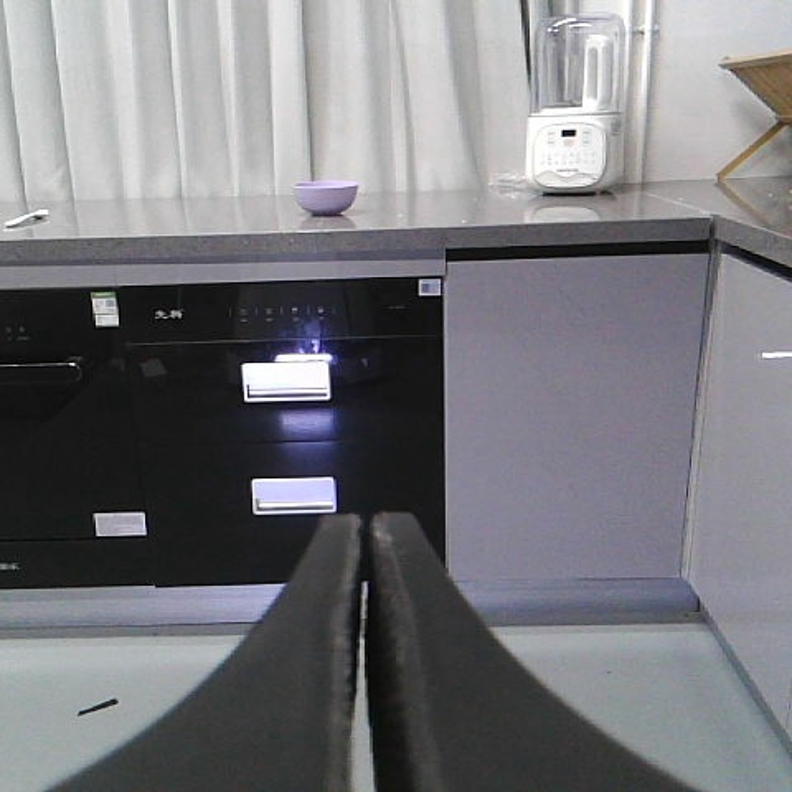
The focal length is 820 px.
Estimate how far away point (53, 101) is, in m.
1.972
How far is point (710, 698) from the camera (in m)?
1.439
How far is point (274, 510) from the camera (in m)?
1.608
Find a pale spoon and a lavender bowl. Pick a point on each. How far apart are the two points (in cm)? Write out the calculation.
Pale spoon: pixel (25, 220), depth: about 166.5 cm
Lavender bowl: pixel (324, 197), depth: about 155.1 cm
Gap across the image: about 60.9 cm
Depth gap = 166.5 - 155.1 = 11.4 cm
Straight-line distance = sqrt(gap across the image^2 + depth gap^2) = sqrt(60.9^2 + 11.4^2) = 62.0 cm
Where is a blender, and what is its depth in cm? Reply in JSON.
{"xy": [576, 108], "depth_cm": 176.4}
